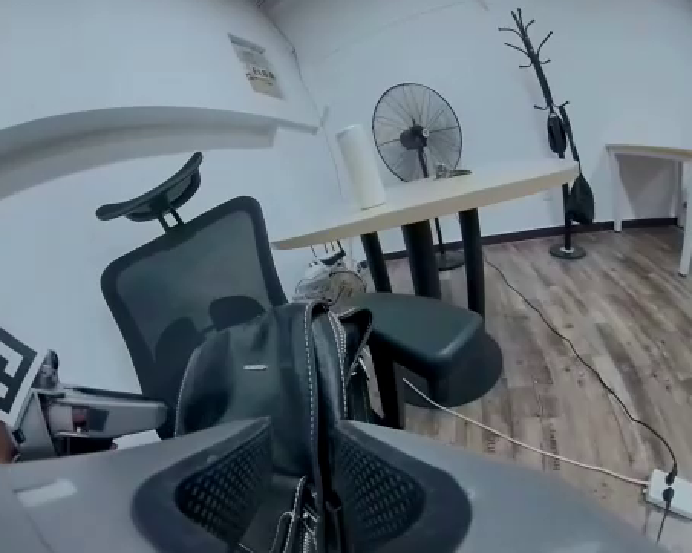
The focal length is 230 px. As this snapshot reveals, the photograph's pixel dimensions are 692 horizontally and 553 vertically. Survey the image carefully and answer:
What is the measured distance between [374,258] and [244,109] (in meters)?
1.14

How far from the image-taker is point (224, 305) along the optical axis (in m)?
0.51

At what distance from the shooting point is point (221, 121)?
110.4 centimetres

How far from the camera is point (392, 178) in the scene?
197.3cm

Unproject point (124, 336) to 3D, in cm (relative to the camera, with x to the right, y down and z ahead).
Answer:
(-56.0, 13.5, 41.5)

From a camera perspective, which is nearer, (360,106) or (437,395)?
(437,395)

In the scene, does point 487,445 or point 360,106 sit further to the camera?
point 360,106

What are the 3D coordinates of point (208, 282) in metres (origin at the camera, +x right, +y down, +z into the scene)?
(-0.345, 0.008, 0.524)

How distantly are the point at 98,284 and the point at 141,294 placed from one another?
0.30m

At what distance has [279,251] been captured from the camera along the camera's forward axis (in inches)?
57.64

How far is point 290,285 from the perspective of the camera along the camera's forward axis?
149.7 centimetres

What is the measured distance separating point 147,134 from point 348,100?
1674 millimetres

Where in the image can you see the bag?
(261, 371)

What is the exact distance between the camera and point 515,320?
109.4 cm

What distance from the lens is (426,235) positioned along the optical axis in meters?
0.59

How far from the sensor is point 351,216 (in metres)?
0.46

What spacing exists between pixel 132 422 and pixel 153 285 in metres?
0.52

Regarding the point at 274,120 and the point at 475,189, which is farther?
the point at 274,120
